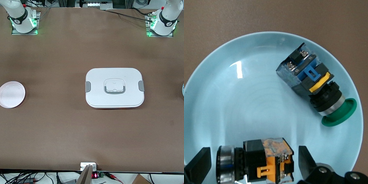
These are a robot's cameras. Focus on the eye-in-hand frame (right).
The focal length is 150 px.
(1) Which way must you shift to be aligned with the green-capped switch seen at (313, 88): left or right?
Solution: right
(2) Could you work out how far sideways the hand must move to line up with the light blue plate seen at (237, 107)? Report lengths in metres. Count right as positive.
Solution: -0.019
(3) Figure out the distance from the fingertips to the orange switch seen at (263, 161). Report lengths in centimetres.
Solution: 3.8
